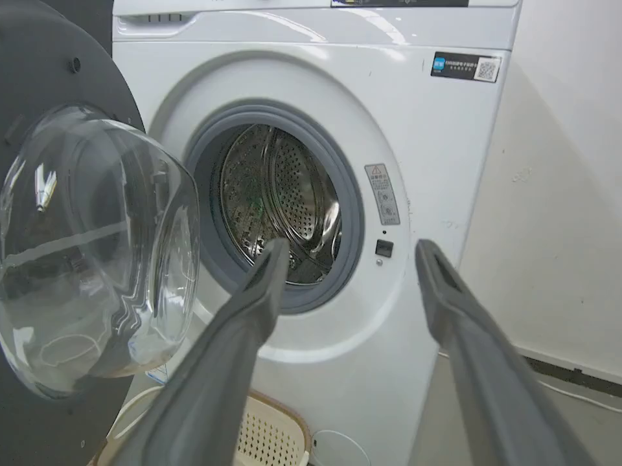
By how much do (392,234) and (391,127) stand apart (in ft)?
0.439

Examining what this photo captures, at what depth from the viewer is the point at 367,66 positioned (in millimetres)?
346

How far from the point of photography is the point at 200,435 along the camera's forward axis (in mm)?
61

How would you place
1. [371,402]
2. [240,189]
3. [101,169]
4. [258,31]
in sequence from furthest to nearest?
[240,189] → [371,402] → [258,31] → [101,169]

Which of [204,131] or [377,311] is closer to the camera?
[377,311]

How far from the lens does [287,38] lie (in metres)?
0.386

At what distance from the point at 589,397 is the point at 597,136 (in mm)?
679

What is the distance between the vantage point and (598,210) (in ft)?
2.211

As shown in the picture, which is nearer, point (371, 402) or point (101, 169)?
point (101, 169)

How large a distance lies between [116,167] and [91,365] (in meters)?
0.189

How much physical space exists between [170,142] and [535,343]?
3.323 ft

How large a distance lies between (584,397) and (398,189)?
2.872 feet

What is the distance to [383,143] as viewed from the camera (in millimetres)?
374

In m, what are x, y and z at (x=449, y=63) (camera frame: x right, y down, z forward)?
(0.141, -0.173, 0.305)

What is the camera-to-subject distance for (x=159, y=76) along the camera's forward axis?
0.501 meters

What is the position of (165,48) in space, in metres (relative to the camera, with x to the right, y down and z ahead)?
(-0.213, -0.272, 0.480)

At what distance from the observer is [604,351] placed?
746mm

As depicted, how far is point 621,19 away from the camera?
56.6cm

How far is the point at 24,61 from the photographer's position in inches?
9.58

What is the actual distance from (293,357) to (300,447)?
0.141m

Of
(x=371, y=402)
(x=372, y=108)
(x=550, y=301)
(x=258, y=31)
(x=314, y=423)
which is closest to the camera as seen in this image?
(x=372, y=108)

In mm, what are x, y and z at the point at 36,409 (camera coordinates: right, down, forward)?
(-238, 153, 288)

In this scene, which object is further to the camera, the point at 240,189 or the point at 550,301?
the point at 550,301
